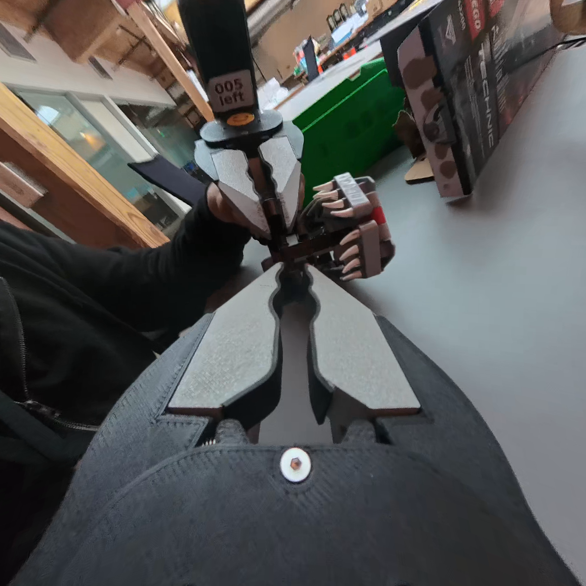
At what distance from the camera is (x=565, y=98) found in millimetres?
253

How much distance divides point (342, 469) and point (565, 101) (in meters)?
0.40

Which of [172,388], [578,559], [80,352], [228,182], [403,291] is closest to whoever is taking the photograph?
[172,388]

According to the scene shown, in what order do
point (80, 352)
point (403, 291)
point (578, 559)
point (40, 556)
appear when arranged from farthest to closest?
point (80, 352) > point (403, 291) > point (578, 559) > point (40, 556)

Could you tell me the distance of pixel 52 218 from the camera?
0.83 meters

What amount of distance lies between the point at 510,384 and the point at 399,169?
1.024 feet

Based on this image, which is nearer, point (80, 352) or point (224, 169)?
point (224, 169)

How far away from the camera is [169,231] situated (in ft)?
14.91

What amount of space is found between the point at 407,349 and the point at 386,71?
0.40 m

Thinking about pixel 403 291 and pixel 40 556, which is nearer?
pixel 40 556

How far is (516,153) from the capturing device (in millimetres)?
241

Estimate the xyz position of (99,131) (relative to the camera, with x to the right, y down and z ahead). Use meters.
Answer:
(-2.890, -2.420, 3.789)

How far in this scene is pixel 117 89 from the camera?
4.58m

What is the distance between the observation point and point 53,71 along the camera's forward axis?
335.4 cm

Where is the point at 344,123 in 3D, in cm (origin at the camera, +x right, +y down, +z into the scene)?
(7.4, -24.3, 36.1)

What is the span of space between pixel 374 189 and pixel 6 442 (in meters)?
0.36

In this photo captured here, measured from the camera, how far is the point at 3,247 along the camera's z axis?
32.5 cm

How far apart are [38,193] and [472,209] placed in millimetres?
1071

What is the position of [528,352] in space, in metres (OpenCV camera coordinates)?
(0.126, 0.032, 0.135)

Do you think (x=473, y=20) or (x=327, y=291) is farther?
(x=473, y=20)

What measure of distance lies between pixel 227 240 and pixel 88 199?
0.79 metres

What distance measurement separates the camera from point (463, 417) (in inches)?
2.46

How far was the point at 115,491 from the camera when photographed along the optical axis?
5.0 cm
